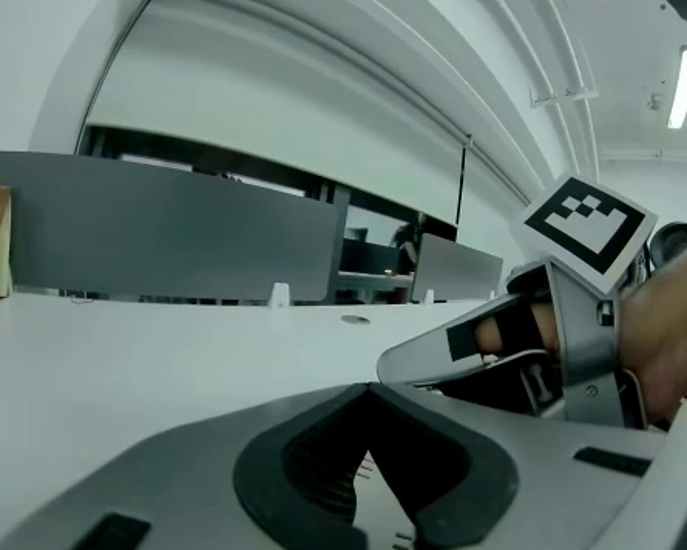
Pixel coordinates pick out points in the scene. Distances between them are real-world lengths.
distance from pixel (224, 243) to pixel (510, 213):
2313 mm
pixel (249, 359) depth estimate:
278 mm
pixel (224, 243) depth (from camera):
432 mm
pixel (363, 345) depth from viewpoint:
381 mm
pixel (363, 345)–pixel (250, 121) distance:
758 mm
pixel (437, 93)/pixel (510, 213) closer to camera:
pixel (437, 93)
